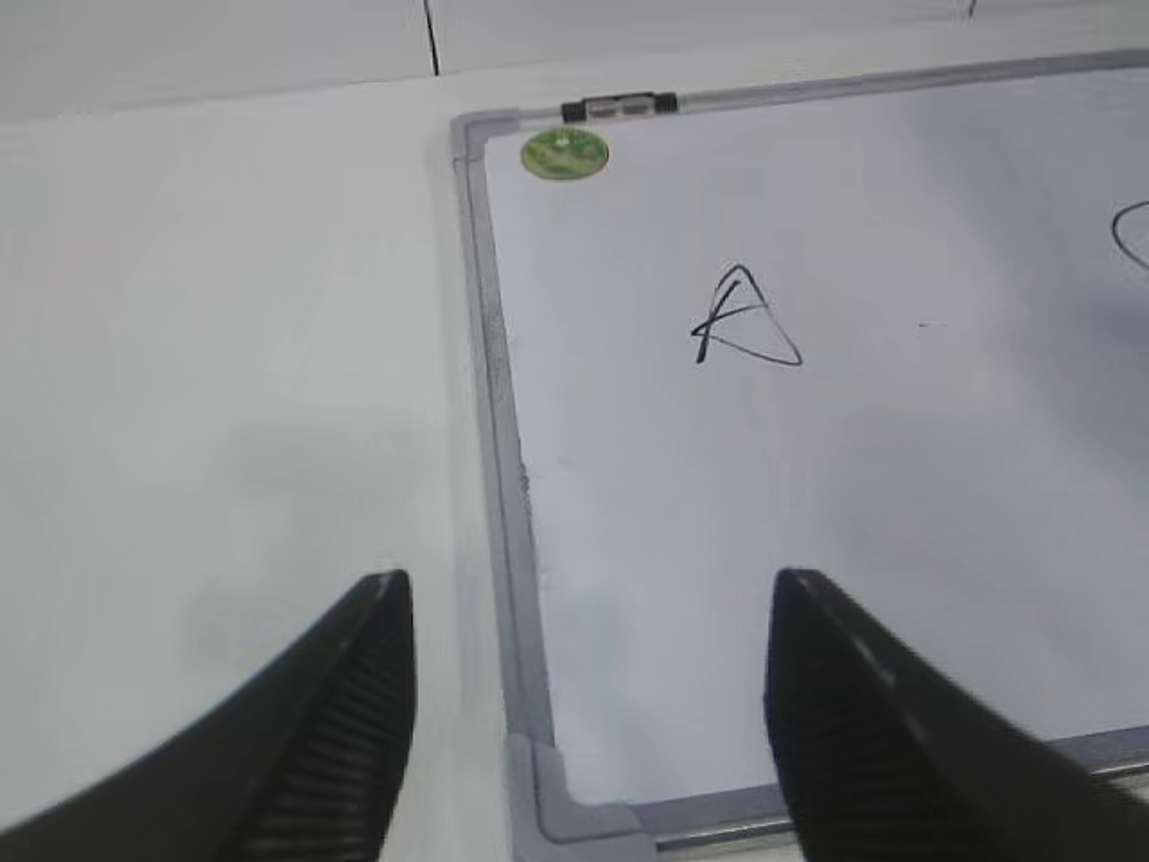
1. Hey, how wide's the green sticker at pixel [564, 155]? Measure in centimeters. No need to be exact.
My estimate is 4 centimeters.
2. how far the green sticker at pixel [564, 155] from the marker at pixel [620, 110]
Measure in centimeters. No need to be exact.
roughly 4 centimeters
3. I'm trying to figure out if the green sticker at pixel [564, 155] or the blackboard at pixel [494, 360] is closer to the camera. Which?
The blackboard is closer.
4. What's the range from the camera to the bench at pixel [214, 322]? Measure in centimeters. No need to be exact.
Close to 39 centimeters.
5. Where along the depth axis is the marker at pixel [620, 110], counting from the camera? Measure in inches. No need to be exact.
Approximately 18 inches.
